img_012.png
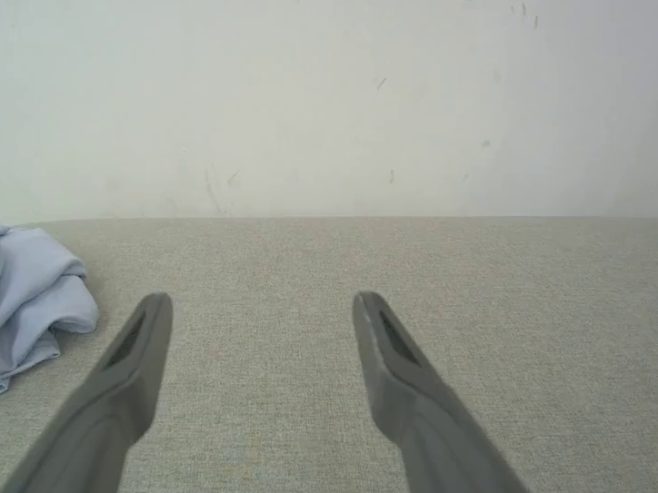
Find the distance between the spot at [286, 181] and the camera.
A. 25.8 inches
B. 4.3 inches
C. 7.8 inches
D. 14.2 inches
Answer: A.
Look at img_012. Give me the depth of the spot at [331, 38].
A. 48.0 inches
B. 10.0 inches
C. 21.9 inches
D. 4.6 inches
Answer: C.
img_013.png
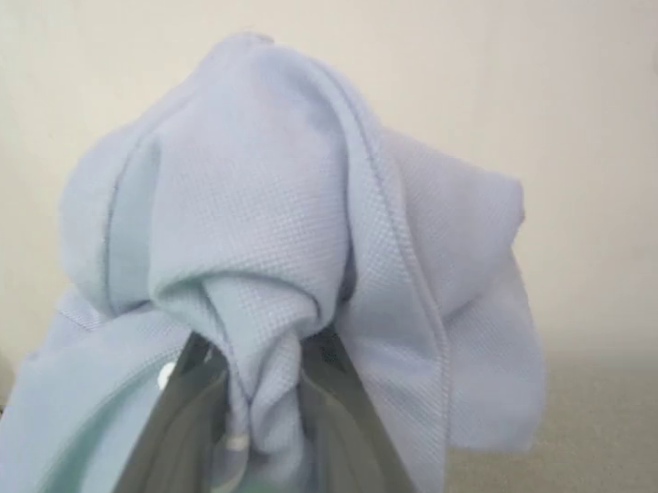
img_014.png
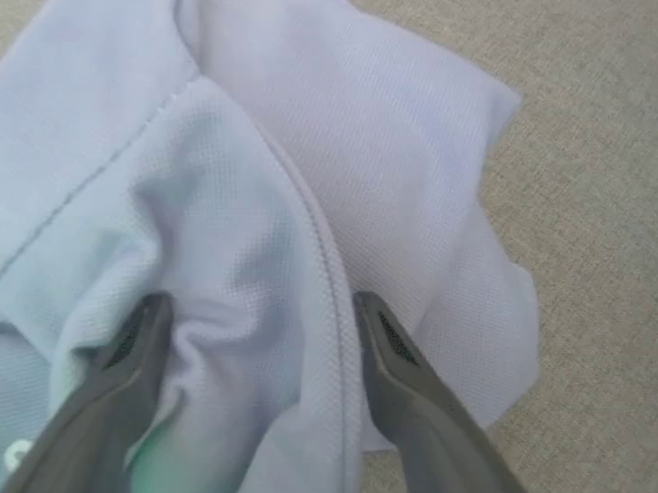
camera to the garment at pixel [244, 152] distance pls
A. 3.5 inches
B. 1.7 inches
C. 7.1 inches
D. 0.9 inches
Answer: A.
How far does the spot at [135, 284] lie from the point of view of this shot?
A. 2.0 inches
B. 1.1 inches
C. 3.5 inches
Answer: C.
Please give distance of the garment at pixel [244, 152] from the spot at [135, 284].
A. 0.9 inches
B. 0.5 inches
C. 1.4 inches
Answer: C.
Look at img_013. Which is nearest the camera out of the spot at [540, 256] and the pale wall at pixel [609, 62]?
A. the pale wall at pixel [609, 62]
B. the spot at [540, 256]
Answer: A.
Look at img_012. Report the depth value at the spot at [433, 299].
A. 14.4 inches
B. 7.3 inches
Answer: A.
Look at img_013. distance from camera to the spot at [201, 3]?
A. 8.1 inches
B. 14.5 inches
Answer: B.
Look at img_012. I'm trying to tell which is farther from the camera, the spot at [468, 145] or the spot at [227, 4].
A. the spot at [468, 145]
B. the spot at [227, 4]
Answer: A.
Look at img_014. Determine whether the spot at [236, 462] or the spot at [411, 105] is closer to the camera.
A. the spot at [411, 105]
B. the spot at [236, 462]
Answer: B.
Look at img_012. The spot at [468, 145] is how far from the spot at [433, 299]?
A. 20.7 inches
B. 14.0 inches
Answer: B.
